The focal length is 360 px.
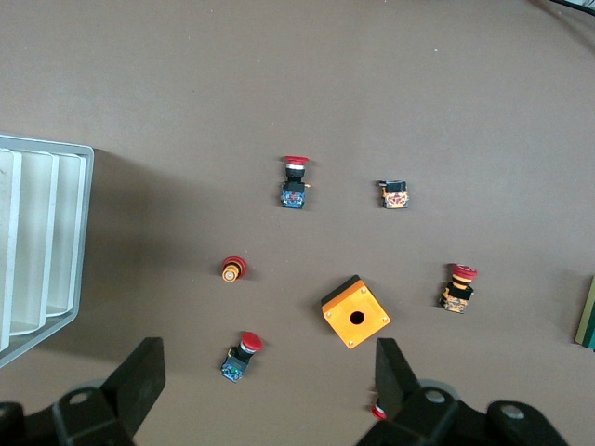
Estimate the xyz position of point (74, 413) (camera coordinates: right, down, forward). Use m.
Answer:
(-0.063, 0.052, 0.100)

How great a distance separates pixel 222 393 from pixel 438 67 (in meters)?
0.64

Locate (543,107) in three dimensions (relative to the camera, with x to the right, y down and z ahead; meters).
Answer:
(0.381, -0.188, 0.559)

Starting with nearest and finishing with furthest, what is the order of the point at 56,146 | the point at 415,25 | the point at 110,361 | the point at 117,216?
the point at 56,146, the point at 415,25, the point at 117,216, the point at 110,361

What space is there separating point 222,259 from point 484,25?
543mm

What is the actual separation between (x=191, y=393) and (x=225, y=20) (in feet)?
2.00

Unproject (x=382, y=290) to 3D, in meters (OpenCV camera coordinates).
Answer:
(0.137, 0.106, 0.601)

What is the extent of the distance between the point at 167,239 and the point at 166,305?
0.11 m

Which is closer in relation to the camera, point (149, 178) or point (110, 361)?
point (149, 178)

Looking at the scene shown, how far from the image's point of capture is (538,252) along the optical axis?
59.6cm

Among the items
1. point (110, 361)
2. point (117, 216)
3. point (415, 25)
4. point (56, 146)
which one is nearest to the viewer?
point (56, 146)

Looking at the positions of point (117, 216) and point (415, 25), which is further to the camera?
point (117, 216)

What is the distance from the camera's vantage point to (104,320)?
23.69 inches

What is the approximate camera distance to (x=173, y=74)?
1.783 feet

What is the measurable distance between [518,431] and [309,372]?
22.42 inches

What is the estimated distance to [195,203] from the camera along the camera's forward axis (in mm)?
574

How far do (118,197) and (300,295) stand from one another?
13.10 inches

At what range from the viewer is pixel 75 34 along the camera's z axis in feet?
1.75

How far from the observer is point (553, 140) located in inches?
22.35

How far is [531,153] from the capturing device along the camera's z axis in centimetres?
57.0

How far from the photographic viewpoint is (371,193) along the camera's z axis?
576 millimetres

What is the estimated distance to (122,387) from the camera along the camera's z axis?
0.12 m

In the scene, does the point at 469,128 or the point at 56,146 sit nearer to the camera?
the point at 56,146
